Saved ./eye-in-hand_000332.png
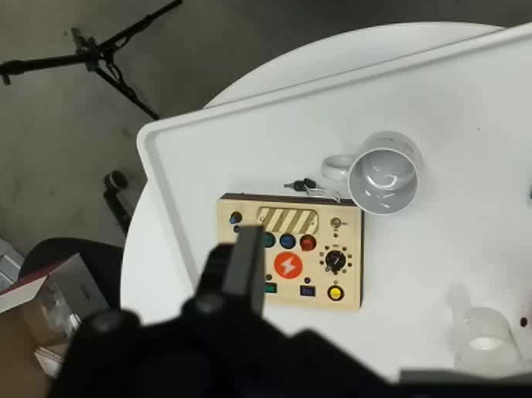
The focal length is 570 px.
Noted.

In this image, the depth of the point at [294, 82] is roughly 73.9 centimeters.
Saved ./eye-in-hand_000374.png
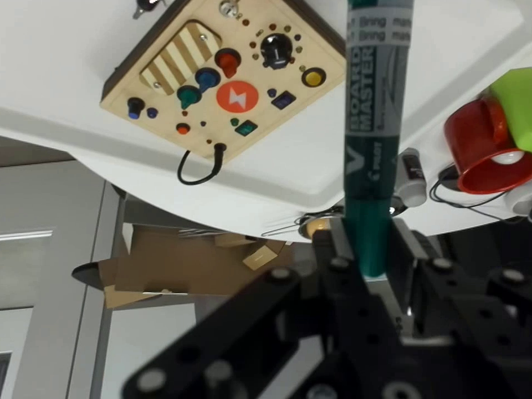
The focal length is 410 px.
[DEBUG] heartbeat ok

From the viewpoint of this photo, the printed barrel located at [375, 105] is 13.6 centimeters away.
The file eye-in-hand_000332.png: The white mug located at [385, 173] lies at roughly 72.1 centimeters from the camera.
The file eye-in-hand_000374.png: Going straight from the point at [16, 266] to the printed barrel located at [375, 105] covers 266.8 centimeters.
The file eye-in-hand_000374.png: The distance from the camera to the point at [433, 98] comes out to 43.4 centimeters.
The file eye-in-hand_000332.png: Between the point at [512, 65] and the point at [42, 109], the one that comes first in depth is the point at [512, 65].
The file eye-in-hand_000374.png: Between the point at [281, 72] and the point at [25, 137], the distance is 27.9 centimeters.
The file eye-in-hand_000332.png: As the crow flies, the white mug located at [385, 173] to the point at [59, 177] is 136.9 centimeters.
